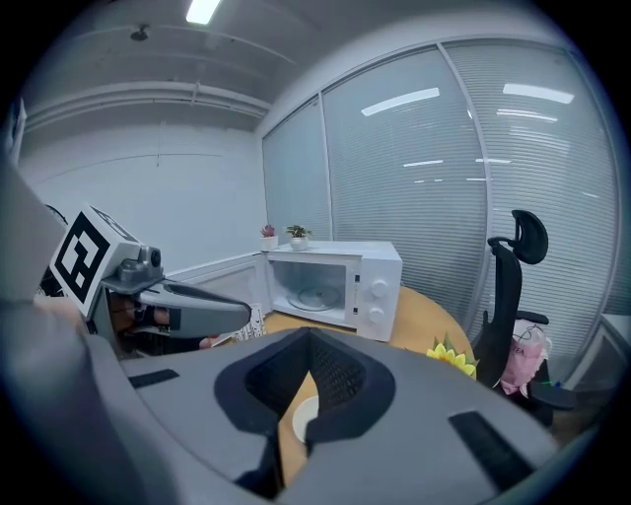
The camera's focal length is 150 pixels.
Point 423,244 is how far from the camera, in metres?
About 0.820 m from the camera.
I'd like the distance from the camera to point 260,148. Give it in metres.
Around 1.834 m.
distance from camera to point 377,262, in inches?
Depth: 13.4 in.
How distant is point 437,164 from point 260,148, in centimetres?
Estimated: 215.5 cm.
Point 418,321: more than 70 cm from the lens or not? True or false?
False.
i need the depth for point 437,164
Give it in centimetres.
Estimated at 65.3 cm.
